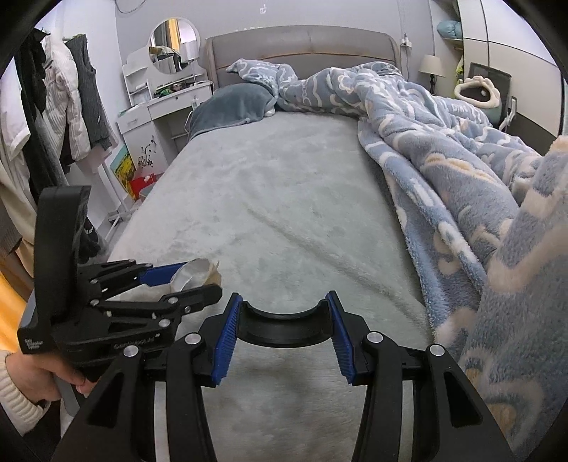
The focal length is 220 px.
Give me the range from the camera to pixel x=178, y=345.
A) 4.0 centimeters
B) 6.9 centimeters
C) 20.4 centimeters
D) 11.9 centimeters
B) 6.9 centimeters
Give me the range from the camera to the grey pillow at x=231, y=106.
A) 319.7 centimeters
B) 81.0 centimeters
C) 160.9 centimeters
B) 81.0 centimeters
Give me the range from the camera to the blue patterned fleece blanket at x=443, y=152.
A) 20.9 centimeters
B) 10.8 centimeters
A) 20.9 centimeters
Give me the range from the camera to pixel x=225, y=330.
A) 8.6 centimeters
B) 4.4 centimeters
A) 8.6 centimeters
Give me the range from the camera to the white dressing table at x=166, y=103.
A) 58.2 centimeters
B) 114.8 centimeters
B) 114.8 centimeters
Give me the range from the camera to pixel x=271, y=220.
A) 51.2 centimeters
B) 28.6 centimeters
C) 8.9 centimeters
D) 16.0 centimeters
B) 28.6 centimeters
